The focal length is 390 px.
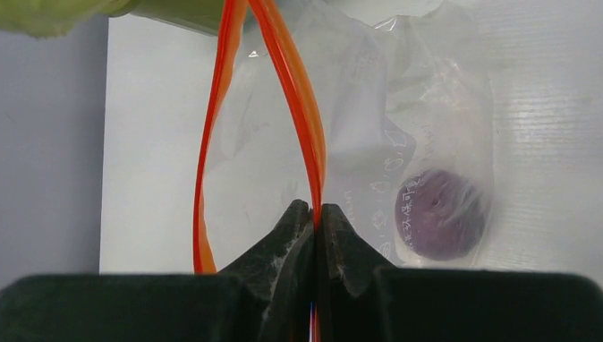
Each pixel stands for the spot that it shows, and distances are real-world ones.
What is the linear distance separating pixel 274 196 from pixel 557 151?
0.277 meters

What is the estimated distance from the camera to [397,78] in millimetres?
368

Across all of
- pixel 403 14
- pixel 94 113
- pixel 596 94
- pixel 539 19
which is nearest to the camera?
pixel 596 94

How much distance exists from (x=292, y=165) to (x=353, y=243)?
32.7cm

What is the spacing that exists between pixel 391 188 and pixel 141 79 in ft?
1.491

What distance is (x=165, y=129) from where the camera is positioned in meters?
0.585

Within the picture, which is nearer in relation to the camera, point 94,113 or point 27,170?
point 27,170

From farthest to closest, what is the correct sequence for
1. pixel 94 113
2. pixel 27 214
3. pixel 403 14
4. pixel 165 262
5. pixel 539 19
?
pixel 94 113 → pixel 27 214 → pixel 165 262 → pixel 403 14 → pixel 539 19

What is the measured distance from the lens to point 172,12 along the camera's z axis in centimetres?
39.0

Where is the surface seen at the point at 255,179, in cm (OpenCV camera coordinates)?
(-5.1, 0.9, 44.1)

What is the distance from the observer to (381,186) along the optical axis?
36.2 centimetres

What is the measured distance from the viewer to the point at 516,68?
323mm

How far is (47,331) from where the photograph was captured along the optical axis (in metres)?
0.032

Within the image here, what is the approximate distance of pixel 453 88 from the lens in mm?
347

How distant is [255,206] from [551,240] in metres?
0.294

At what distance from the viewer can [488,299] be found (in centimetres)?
3.2

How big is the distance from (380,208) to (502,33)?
191mm

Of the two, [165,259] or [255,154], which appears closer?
[255,154]

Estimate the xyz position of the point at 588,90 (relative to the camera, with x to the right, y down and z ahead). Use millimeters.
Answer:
(230, -64, 293)

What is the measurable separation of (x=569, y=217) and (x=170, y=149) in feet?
1.643

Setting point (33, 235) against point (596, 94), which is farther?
point (33, 235)

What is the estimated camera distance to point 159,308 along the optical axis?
3.3cm

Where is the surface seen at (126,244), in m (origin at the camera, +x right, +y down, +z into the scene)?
(-0.281, 0.119, 0.637)
